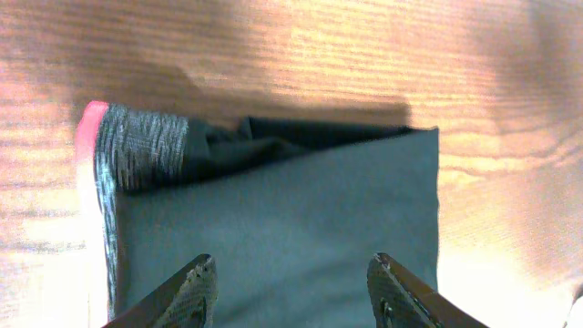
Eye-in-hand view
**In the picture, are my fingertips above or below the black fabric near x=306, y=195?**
Below

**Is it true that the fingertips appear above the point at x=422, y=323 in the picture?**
Yes

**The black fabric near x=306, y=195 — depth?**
About 0.211 m

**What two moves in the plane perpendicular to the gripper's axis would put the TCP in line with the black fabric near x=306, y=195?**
0.010 m right, 0.041 m down

